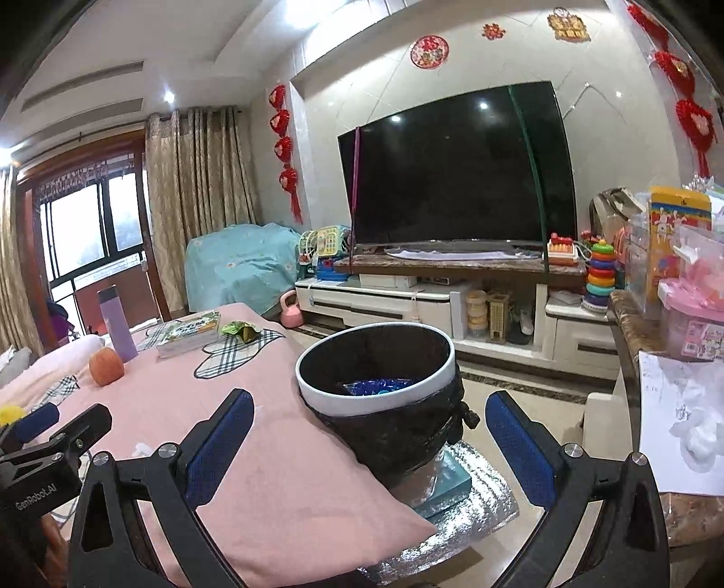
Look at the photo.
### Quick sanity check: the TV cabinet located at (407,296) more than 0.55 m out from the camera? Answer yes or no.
yes

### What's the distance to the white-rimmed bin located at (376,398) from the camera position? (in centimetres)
25.2 cm, roughly.

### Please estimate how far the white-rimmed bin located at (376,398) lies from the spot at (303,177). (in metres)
Looks like 2.034 m.

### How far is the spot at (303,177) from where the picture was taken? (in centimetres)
I'd say 189.6 cm.

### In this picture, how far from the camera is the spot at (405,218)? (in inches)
Approximately 53.9 in.

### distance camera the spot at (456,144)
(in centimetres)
Roughly 102.0 cm.

